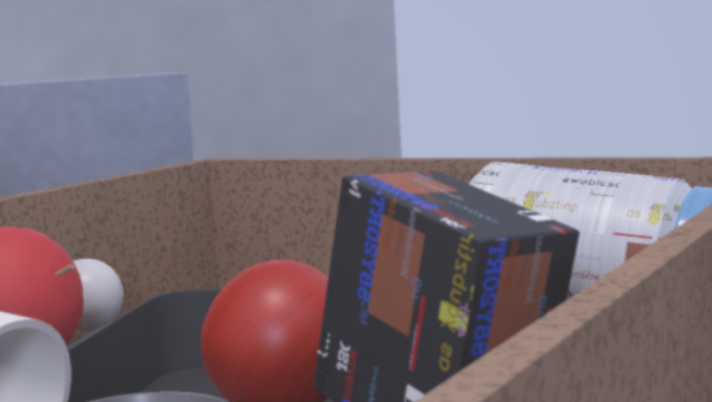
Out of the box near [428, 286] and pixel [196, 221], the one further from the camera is pixel [196, 221].
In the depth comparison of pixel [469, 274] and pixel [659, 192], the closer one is pixel [469, 274].
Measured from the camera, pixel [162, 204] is 77.2 cm away.
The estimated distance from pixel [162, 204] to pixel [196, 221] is 4.0 cm.
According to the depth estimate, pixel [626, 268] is 36.9 cm from the camera.
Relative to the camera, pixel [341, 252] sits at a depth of 40.8 cm.
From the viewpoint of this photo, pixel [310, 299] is 51.1 cm away.
